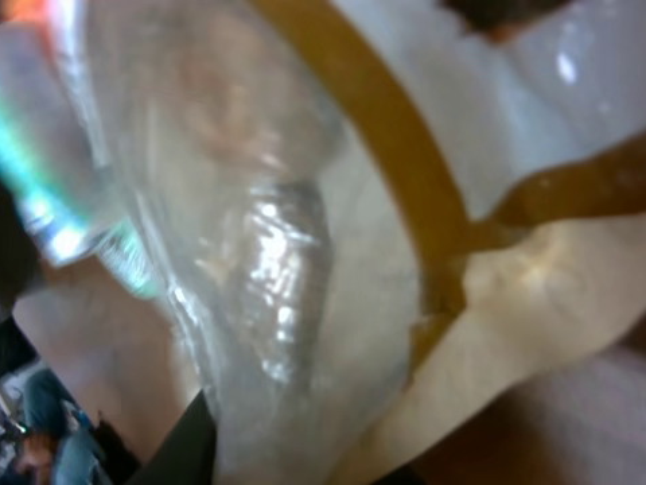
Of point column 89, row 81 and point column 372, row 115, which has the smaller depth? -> point column 372, row 115
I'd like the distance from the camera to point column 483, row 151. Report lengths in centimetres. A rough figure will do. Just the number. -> 9
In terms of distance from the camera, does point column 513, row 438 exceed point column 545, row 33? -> yes
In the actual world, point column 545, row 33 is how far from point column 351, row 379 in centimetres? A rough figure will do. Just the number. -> 8
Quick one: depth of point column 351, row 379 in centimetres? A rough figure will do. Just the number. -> 11
